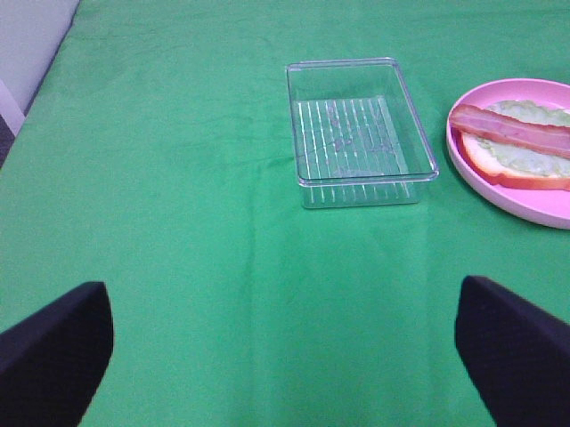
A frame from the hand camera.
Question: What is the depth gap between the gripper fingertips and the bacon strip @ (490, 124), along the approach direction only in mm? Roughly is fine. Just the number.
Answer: 367

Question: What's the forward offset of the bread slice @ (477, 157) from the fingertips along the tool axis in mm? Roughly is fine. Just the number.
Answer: 337

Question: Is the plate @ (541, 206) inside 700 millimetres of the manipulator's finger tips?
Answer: yes

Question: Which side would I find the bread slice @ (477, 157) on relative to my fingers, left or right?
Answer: right

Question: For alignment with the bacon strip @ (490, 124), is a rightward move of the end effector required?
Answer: yes

